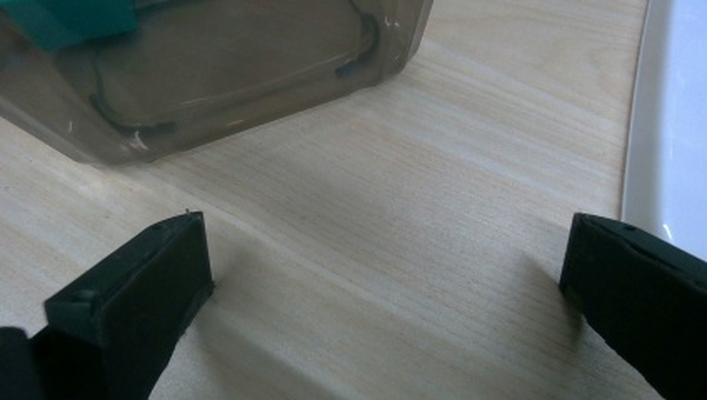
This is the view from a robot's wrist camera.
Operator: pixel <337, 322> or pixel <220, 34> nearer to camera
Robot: pixel <337, 322>
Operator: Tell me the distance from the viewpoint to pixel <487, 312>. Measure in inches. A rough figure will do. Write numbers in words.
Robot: four inches
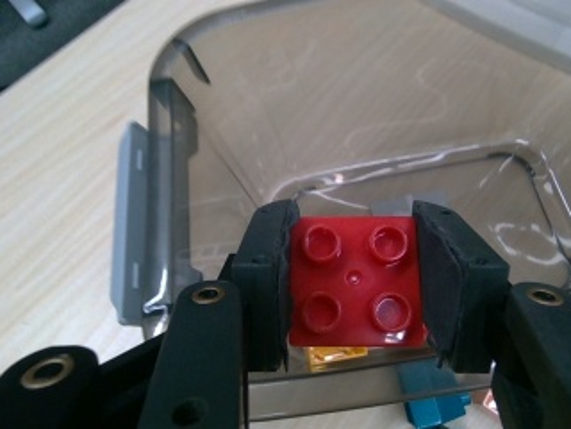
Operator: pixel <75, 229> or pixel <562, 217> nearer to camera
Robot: pixel <562, 217>
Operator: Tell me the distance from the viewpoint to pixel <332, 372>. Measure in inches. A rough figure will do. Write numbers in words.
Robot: four inches
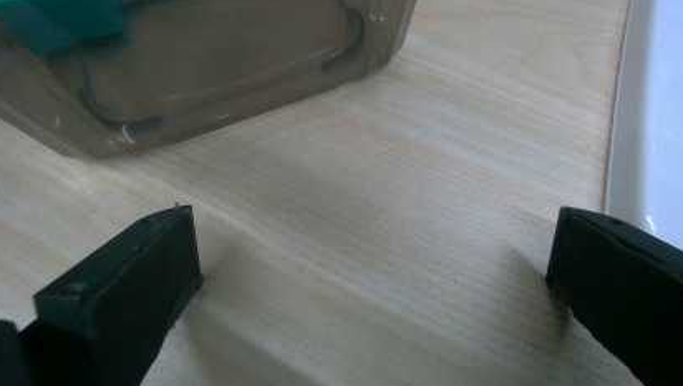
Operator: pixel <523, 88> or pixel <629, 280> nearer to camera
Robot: pixel <629, 280>
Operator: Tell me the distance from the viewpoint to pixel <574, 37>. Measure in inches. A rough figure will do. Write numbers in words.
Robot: six inches
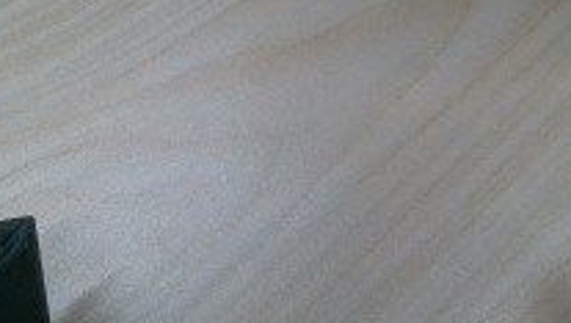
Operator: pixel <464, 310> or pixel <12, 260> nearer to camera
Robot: pixel <12, 260>
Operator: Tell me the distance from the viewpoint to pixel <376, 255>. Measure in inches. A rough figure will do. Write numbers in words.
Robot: four inches
